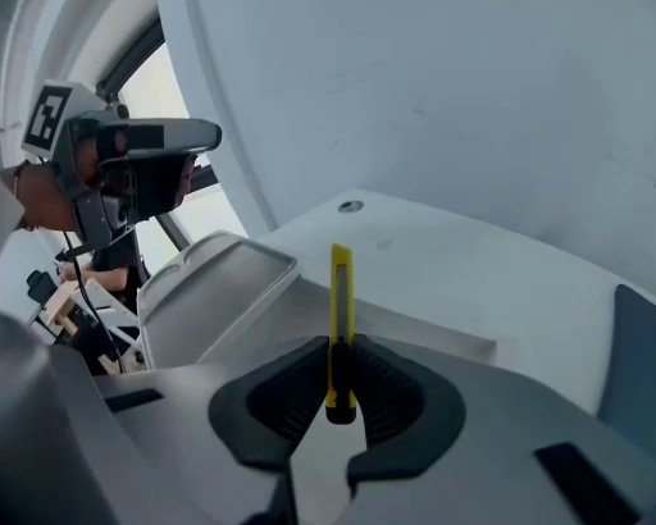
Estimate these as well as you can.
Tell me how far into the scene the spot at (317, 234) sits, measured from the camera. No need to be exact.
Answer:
Approximately 16 inches.
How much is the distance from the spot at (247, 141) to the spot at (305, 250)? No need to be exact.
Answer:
The distance is about 17 inches.
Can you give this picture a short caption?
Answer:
Gripper holding a yellow utility knife
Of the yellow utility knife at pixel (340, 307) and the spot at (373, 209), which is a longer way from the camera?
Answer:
I think the spot at (373, 209).
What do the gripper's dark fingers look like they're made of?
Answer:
They look like they're made of black rubber or flexible plastic.
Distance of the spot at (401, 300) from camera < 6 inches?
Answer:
No
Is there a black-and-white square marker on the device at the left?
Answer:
Yes, a black-and-white square marker is attached to the device on the left.
